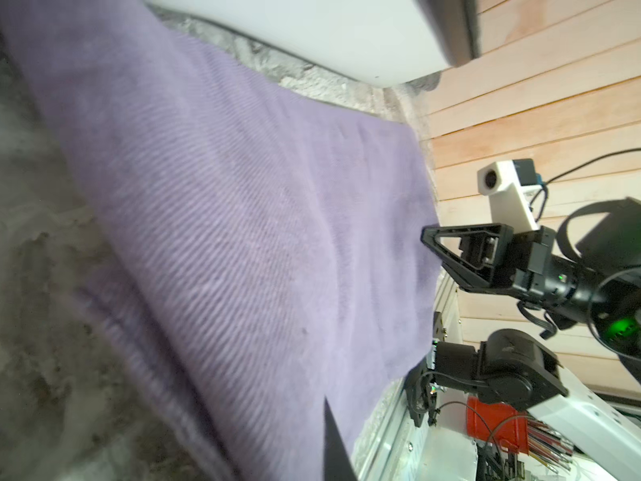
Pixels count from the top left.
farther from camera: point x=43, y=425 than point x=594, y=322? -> No.
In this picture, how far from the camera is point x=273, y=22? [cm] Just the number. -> 12.9
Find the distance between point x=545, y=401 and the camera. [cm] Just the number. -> 35.1
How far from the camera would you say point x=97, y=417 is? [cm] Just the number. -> 9.1
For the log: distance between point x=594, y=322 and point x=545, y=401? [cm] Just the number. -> 11.5
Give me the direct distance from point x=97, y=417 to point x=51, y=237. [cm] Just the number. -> 6.4
